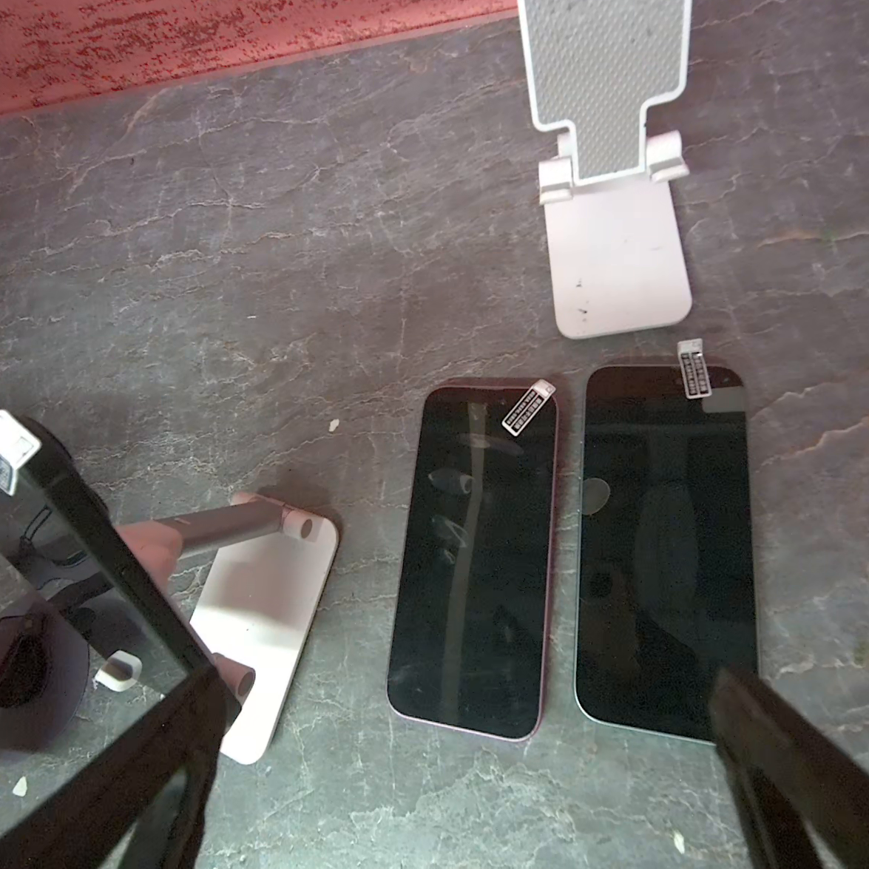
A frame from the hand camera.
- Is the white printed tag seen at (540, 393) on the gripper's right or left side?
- right
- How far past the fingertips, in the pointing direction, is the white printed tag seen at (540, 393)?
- approx. 6.5 inches
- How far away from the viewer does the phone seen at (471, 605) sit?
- approx. 9.0 inches
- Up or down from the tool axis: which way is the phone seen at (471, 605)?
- down
